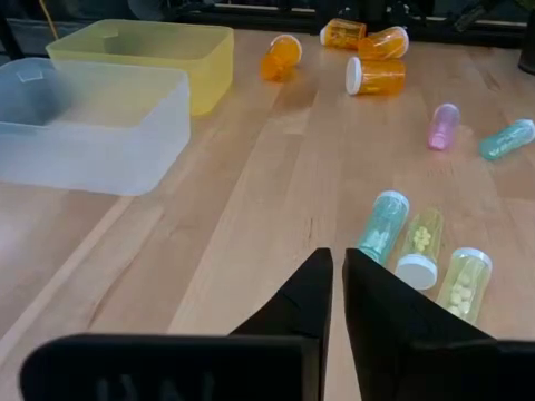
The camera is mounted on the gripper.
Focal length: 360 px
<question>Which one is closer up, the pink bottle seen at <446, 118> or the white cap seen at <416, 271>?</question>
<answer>The white cap</answer>
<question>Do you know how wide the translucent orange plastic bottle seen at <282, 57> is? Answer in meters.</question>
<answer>0.043 m</answer>
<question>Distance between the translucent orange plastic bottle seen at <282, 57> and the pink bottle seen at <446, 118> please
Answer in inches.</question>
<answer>9.9 in</answer>
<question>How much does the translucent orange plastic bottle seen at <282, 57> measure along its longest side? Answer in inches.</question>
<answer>2.9 in</answer>
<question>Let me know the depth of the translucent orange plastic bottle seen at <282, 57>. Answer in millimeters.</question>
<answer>516 mm</answer>
